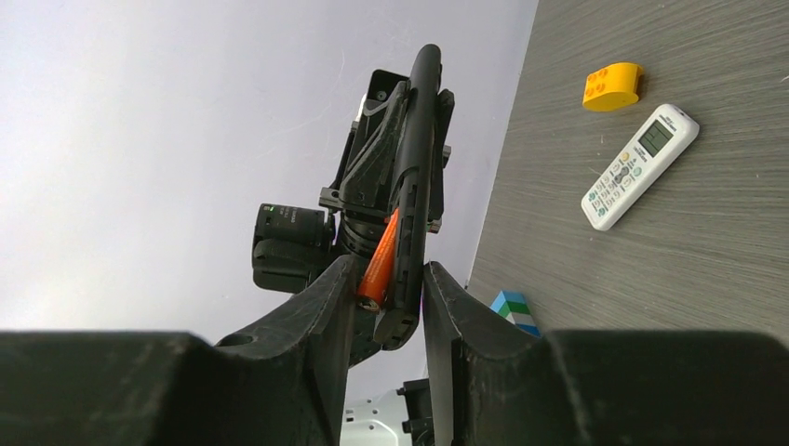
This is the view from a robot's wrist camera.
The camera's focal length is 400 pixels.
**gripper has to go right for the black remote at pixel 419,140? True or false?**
True

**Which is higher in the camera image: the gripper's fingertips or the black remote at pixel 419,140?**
The black remote at pixel 419,140

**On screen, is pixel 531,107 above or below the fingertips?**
Above

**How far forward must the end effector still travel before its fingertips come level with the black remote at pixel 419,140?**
~0.052m

